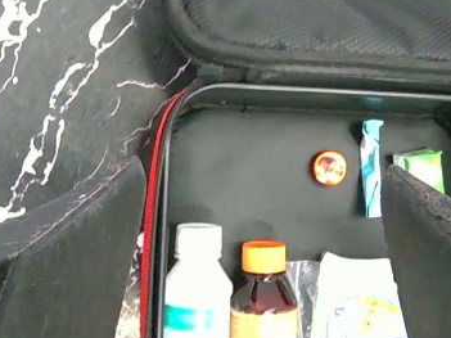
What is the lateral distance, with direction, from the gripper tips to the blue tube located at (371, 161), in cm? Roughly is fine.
8 cm right
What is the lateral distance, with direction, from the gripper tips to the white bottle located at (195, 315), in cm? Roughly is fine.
4 cm left
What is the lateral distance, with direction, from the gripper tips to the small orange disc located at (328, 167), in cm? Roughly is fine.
5 cm right
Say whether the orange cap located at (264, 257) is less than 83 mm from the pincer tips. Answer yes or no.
No
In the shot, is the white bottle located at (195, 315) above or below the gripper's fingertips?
Below
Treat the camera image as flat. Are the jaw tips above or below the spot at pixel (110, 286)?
Above
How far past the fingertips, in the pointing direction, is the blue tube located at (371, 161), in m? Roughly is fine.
0.13 m
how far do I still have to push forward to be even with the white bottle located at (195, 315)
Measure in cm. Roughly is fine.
2 cm
